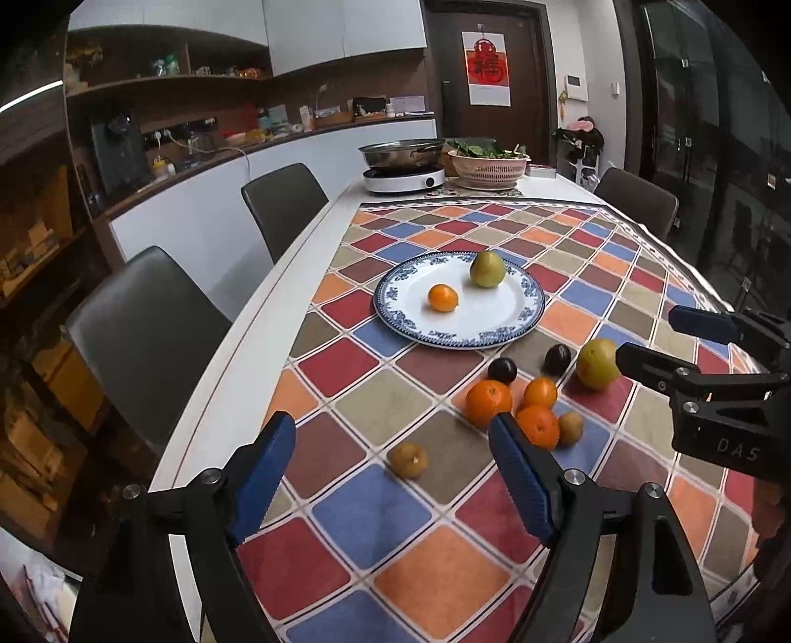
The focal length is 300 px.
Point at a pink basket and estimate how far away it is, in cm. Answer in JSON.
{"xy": [487, 172], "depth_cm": 71.7}
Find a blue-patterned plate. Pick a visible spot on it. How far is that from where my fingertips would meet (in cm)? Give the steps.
Where the fingertips would meet: pixel (391, 415), depth ≈ 13.1 cm
Blue-patterned plate: pixel (487, 318), depth ≈ 34.4 cm
Ahead = object depth - fingertip depth = 34.4 - 13.1 = 21.3 cm
Right of the fingertips ≈ 11.2 cm
Down from the fingertips ≈ -5.6 cm
Distance = √(ahead² + right² + down²) = √(21.3² + 11.2² + (-5.6)²) = 24.7 cm
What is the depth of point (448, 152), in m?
0.787
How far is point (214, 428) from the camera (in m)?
0.268
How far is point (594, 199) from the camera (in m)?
0.723
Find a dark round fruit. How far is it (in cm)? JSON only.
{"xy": [504, 367], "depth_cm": 26.2}
